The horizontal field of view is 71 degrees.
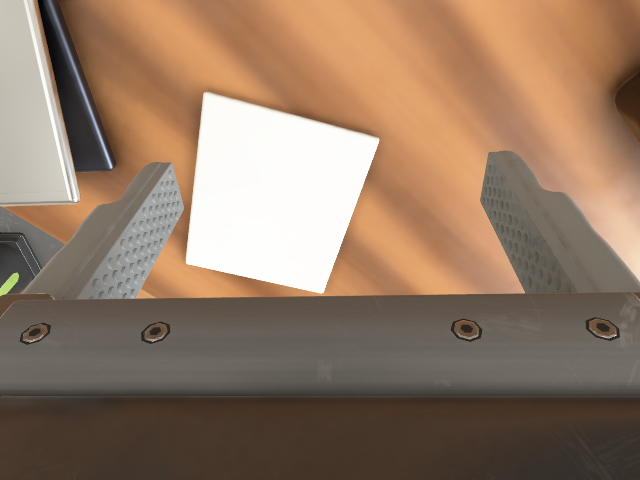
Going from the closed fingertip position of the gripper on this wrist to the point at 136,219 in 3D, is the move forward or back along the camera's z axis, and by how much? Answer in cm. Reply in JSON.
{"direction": "back", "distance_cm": 3.0}

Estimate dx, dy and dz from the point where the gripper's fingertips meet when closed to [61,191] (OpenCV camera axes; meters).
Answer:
(-0.107, 0.002, 0.017)

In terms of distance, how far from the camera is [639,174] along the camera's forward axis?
209mm

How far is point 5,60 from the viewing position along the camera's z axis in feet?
0.540

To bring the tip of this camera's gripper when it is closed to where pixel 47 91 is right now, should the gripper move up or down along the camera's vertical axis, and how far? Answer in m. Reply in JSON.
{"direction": "up", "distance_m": 0.034}

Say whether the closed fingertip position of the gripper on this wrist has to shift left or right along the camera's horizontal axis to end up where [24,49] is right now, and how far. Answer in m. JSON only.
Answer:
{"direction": "left", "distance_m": 0.111}

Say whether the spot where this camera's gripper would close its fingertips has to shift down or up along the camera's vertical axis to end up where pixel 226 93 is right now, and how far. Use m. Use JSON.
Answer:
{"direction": "up", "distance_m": 0.042}

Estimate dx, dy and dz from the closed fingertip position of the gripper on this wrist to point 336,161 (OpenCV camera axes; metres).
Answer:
(0.005, -0.015, 0.046)

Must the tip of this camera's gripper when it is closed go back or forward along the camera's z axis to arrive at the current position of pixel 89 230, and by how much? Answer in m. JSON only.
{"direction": "back", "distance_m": 0.038}

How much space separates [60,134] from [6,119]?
2.0 centimetres

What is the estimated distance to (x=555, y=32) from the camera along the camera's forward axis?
17.5cm

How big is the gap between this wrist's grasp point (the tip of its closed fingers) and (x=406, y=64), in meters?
0.064

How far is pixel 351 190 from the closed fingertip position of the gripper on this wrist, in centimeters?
5.6

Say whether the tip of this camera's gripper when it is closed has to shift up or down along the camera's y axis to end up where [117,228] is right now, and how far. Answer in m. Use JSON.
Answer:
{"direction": "down", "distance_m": 0.018}

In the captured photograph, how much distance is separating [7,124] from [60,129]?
0.020 metres

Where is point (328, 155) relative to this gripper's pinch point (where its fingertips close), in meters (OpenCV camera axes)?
(0.001, -0.018, 0.044)

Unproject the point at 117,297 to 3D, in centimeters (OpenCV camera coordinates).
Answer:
(-5.5, 1.5, 12.0)

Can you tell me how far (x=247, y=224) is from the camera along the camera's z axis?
0.759ft

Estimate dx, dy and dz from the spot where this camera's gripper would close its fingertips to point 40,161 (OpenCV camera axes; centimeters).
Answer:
(-11.3, -1.0, 1.4)

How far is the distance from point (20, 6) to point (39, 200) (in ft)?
0.233
